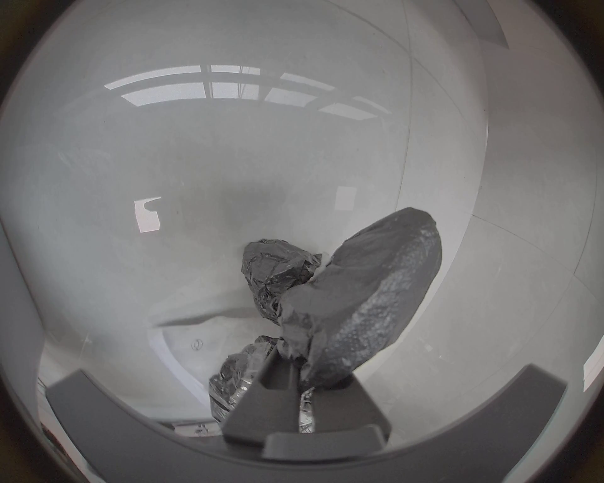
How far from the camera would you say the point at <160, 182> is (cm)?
7.4
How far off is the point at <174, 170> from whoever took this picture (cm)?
7.7
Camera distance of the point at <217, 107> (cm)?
7.3
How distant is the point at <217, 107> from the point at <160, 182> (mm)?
56
